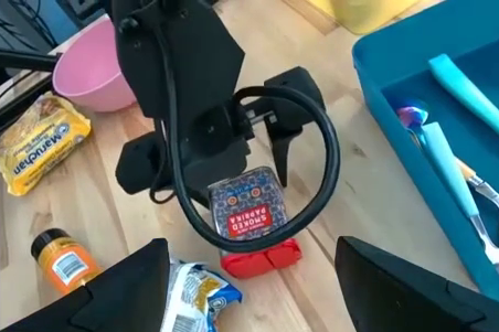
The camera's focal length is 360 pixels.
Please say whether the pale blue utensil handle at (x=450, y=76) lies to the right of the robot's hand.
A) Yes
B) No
A
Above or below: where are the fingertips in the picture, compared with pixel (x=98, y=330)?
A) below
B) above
B
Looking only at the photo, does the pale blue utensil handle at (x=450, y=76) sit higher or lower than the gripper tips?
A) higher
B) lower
A
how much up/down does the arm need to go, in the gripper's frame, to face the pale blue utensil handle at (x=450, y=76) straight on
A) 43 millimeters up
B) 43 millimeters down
A
